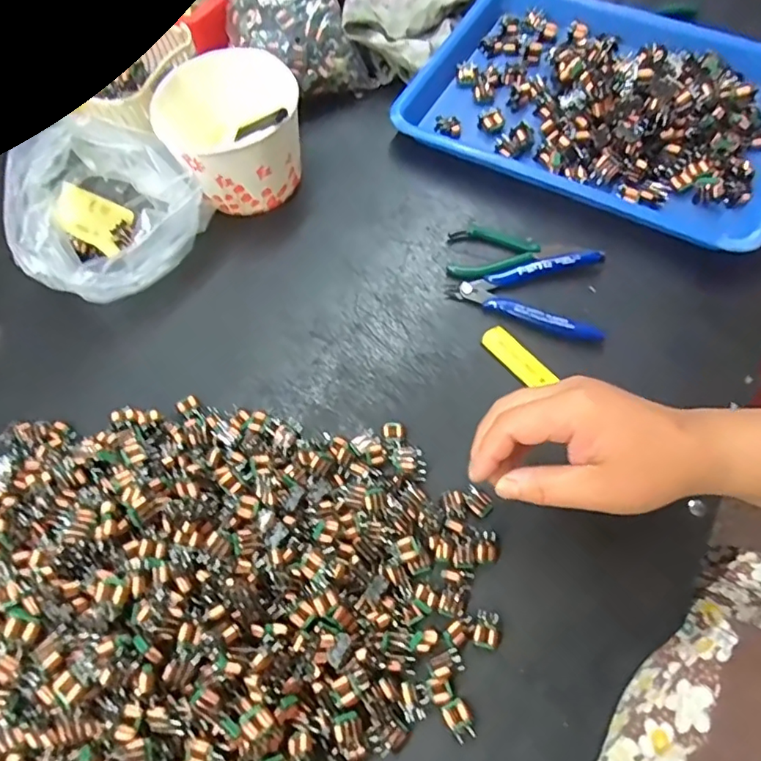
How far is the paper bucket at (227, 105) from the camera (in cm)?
48.2
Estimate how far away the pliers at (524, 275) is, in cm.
44.3
